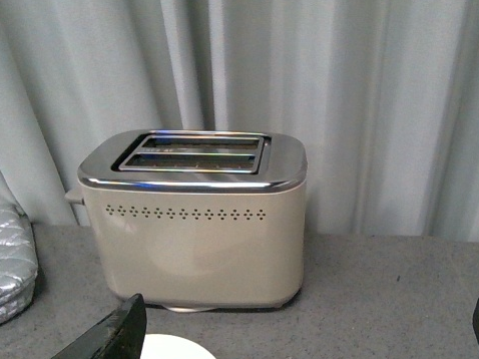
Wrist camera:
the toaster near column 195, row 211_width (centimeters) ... 23
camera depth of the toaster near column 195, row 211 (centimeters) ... 41
